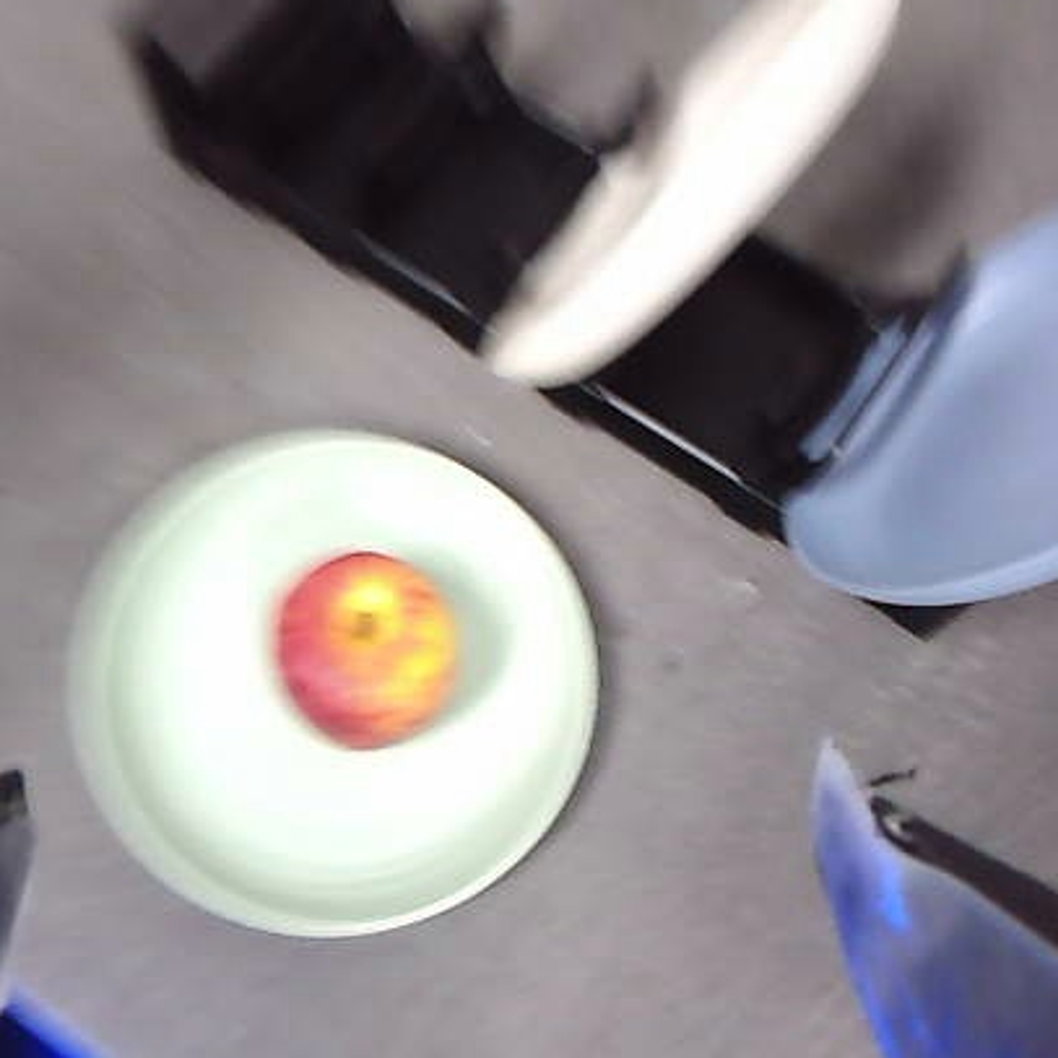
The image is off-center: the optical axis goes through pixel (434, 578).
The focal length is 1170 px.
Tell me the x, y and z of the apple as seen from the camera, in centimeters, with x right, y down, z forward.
[-2.4, 2.5, 41.2]
